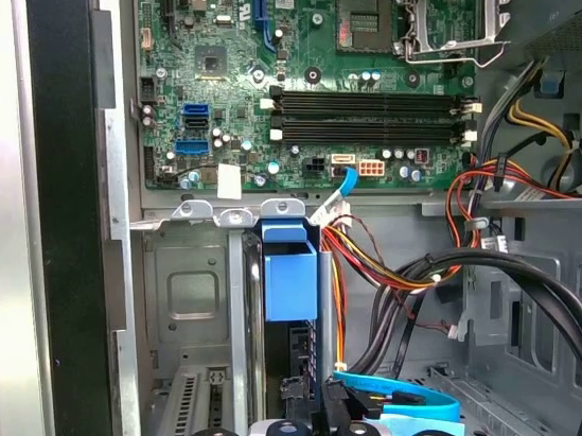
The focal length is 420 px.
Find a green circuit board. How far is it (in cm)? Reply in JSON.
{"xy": [212, 59], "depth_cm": 29.1}
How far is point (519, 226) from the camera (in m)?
0.281
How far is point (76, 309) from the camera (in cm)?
14.0
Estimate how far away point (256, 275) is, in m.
0.171
